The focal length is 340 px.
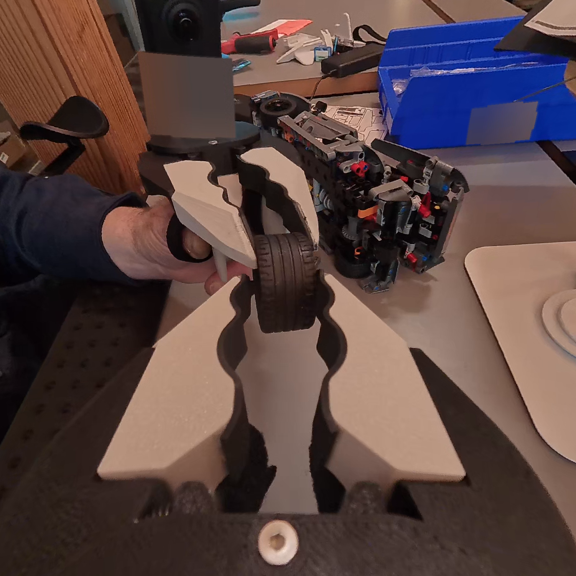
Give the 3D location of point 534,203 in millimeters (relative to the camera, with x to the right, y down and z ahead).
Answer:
(301, -100, 427)

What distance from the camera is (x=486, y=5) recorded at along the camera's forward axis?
899 millimetres

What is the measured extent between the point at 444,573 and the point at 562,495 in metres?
0.262

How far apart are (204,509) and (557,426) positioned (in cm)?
29.8

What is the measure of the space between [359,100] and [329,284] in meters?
0.665

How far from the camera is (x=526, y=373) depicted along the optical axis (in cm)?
27.8

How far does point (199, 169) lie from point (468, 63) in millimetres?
636

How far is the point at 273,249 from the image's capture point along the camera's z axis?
133 mm

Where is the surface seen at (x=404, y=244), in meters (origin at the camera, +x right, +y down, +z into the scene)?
(0.103, -0.036, 0.305)

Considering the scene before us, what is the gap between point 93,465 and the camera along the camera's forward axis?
60mm

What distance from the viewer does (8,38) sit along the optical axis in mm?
547

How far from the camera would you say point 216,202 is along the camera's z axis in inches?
6.16

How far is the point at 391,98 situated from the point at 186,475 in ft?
2.002

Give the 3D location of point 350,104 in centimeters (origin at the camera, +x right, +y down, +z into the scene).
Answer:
(11.6, -34.0, 66.4)

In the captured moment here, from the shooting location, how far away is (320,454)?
0.245 meters

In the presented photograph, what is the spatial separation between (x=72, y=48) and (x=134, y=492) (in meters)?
0.743

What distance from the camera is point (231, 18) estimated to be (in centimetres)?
109.2

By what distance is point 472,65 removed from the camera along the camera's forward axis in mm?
616
